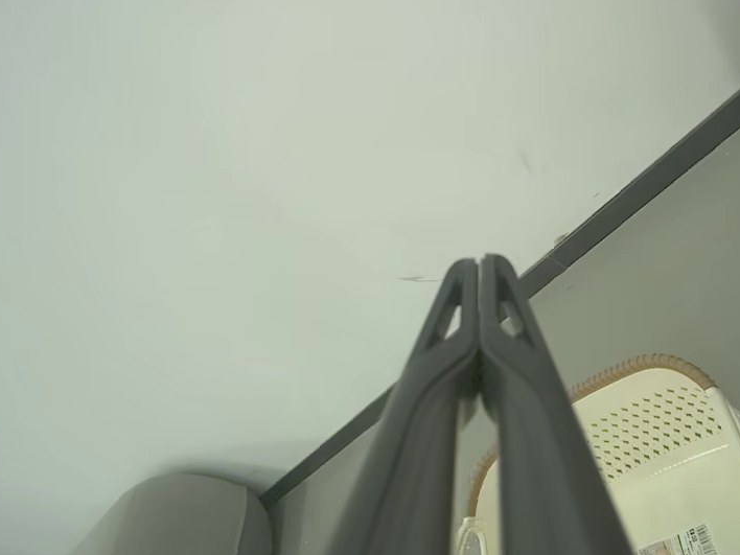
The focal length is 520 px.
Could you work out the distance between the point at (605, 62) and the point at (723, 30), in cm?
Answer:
My estimate is 12.9 cm.
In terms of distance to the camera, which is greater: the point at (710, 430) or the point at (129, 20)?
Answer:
The point at (129, 20) is the farther one.
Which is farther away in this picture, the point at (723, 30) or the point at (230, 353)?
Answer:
The farther one is the point at (230, 353).
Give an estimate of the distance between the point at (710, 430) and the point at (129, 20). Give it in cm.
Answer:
My estimate is 69.2 cm.
